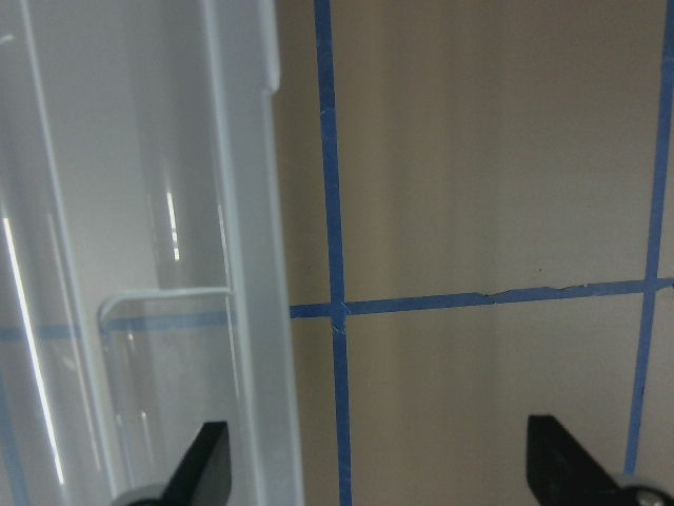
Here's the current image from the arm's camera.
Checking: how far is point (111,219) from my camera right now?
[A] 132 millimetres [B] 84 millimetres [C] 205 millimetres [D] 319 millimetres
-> [D] 319 millimetres
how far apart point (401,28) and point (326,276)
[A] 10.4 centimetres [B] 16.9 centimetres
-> [B] 16.9 centimetres
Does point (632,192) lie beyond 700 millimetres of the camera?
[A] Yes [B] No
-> [B] No
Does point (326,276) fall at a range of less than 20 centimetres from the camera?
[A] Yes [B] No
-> [B] No
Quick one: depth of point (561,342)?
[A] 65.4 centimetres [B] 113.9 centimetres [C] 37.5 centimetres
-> [C] 37.5 centimetres
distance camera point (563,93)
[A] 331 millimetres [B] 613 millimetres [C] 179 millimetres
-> [A] 331 millimetres
